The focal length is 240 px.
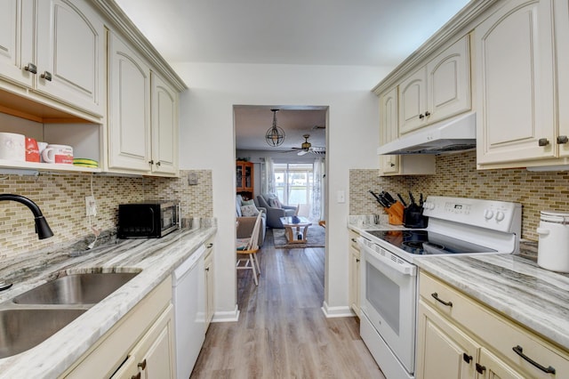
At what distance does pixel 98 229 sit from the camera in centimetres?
157

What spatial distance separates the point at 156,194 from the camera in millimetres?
2176

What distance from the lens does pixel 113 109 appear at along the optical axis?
125cm

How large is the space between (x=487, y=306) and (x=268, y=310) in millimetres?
1913

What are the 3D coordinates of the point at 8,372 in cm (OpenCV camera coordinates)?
(-59, 39, 50)

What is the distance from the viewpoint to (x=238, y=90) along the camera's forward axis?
219 centimetres

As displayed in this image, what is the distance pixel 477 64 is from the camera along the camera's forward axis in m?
1.24

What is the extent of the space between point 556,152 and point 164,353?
187 centimetres

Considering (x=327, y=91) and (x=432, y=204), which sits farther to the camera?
(x=327, y=91)

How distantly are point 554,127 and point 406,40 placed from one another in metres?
1.36

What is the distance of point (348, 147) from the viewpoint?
2264mm

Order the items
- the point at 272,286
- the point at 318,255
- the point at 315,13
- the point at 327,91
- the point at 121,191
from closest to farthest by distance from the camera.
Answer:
the point at 315,13
the point at 121,191
the point at 327,91
the point at 272,286
the point at 318,255

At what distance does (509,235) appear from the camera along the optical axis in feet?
4.28

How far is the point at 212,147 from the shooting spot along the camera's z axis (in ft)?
7.16

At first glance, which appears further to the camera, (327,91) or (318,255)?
(318,255)

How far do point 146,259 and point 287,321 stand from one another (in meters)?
1.47

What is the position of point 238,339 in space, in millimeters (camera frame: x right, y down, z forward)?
(-378, 1237, 1942)

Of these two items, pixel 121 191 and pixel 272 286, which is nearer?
pixel 121 191

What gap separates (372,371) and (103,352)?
1.65m

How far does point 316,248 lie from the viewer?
4.54 meters

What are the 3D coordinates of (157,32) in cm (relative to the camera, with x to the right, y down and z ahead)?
(-95, -117, 176)

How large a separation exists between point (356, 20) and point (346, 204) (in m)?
1.47

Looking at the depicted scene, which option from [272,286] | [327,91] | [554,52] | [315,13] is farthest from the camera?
[272,286]
